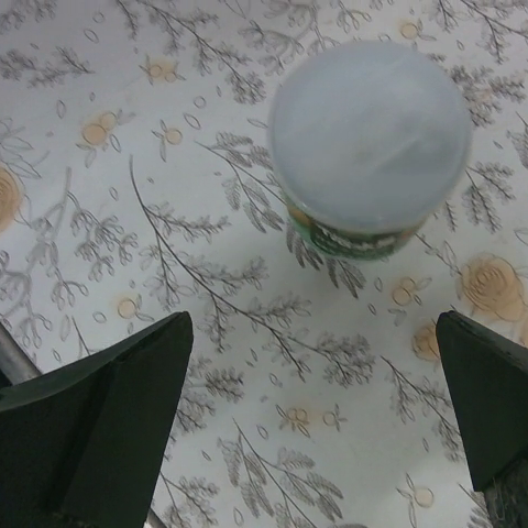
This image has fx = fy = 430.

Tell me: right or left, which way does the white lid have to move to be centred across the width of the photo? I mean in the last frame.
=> left
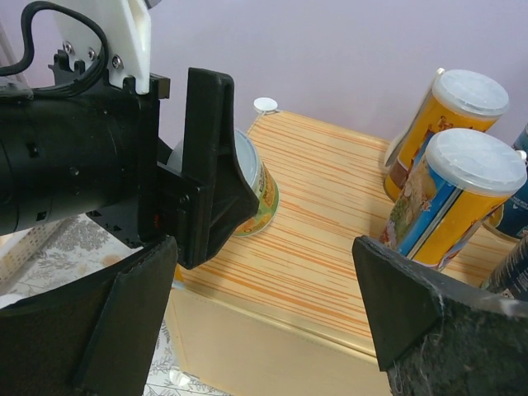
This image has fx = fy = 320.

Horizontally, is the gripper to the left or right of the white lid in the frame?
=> left
